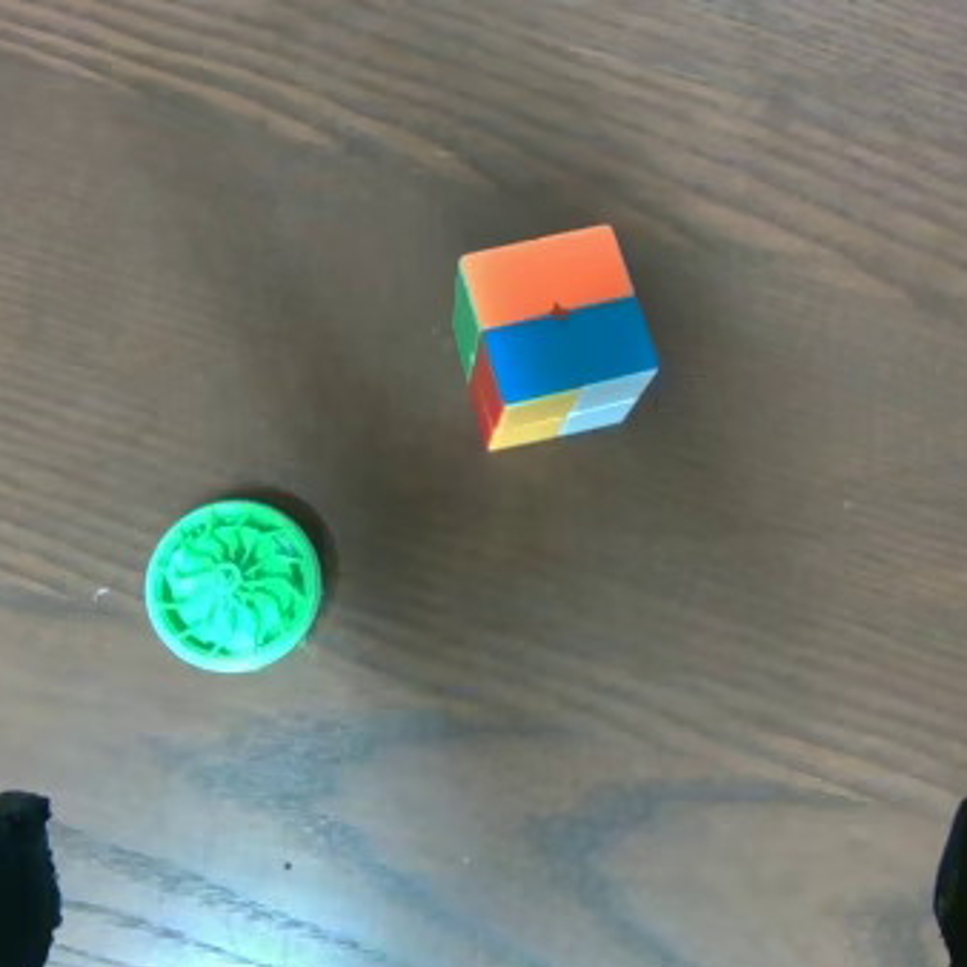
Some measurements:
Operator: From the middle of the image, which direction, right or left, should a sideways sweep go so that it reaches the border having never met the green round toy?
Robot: right
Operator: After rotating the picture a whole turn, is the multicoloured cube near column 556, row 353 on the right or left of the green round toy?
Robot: right
